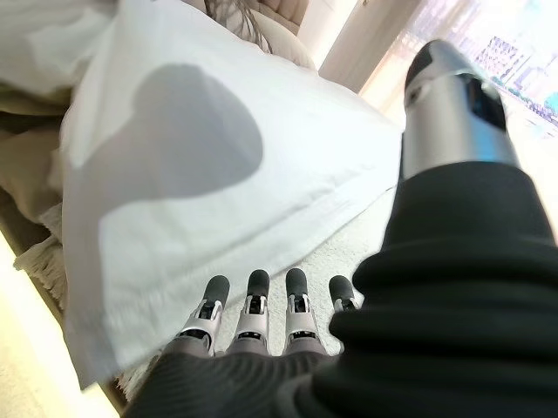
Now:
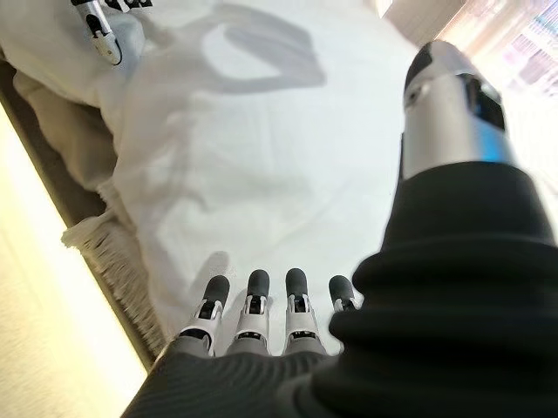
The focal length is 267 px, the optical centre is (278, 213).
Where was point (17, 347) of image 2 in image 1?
out of view
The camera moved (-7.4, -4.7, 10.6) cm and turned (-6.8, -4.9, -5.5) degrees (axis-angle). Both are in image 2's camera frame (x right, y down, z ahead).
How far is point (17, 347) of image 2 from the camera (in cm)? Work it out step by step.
In image 1: out of view, so can't triangulate
Estimated depth ~ 34.6 cm
